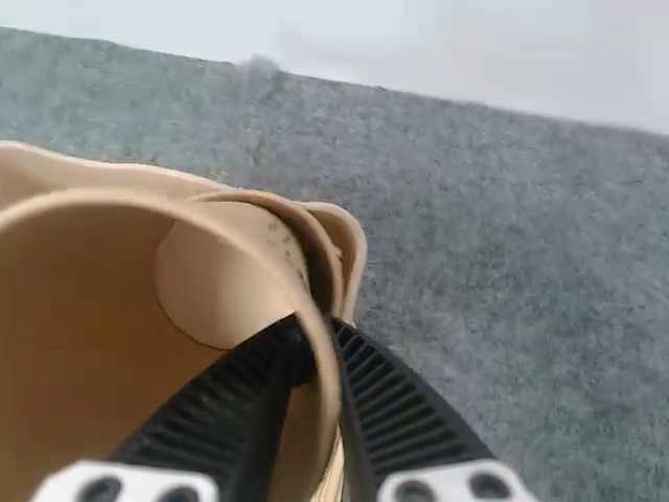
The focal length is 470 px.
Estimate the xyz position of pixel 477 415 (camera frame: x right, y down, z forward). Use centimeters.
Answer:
(7.9, 9.9, 28.4)

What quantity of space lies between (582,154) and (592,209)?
4.5 cm

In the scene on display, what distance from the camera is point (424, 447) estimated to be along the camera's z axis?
8.5cm

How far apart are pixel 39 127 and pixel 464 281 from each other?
345 mm

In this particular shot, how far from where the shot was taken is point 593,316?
30.4cm

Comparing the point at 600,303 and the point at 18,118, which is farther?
the point at 18,118

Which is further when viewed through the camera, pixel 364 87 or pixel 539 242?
pixel 364 87

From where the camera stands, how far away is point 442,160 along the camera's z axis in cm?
34.9

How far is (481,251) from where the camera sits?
322 mm

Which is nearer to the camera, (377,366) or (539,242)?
(377,366)

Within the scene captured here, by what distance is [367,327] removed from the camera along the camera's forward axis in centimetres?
30.4

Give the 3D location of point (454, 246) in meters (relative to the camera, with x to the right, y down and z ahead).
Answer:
(0.075, -0.004, 0.324)

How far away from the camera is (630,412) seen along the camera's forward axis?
0.28 m

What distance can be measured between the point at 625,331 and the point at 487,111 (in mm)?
184

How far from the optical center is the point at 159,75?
1.268 ft

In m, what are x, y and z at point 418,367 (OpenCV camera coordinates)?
(0.046, 0.072, 0.295)

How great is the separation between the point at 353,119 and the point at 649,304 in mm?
241

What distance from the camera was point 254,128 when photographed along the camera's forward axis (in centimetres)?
36.5

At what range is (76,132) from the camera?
367 mm

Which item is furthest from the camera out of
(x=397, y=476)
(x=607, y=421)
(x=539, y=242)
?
(x=539, y=242)

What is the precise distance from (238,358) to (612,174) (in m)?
0.33

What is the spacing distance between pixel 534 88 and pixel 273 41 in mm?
205

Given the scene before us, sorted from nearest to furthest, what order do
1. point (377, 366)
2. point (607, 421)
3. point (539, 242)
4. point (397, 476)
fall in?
point (397, 476) → point (377, 366) → point (607, 421) → point (539, 242)
